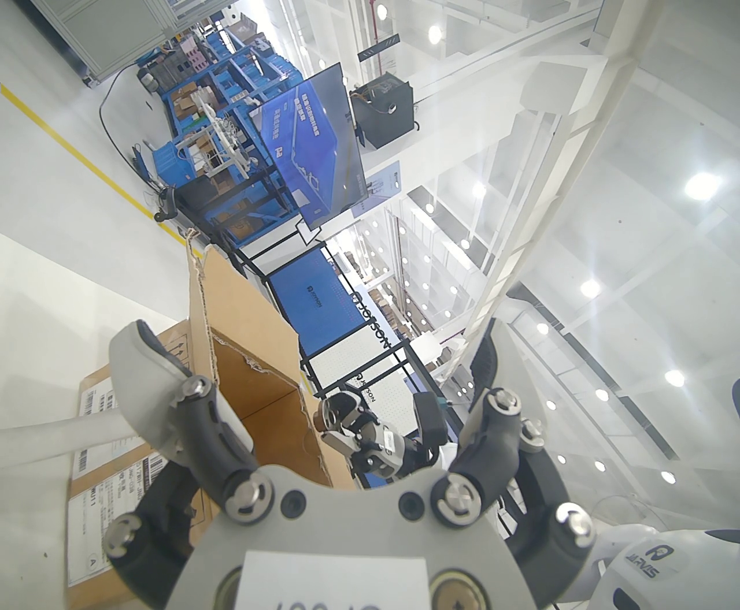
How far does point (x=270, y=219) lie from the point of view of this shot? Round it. Estimated at 330 cm.
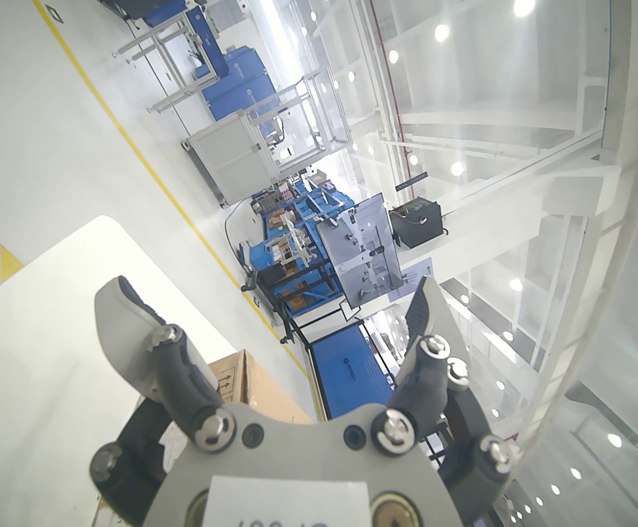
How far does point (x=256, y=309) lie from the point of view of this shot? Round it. Estimated at 286 cm.
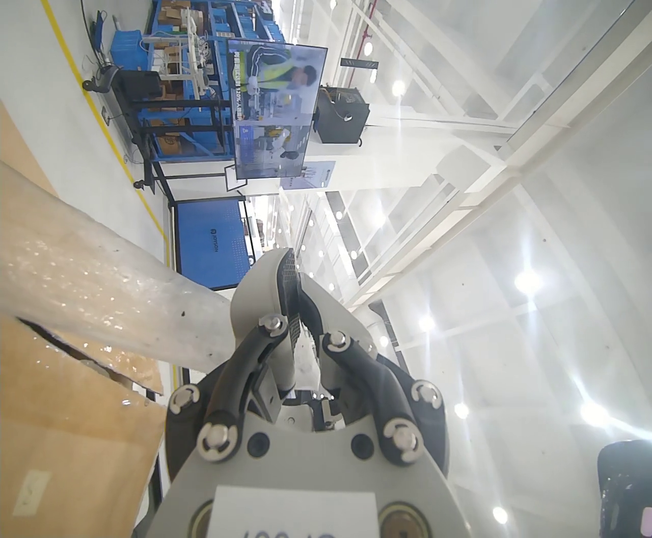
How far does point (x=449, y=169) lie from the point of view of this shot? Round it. Estimated at 489 cm.
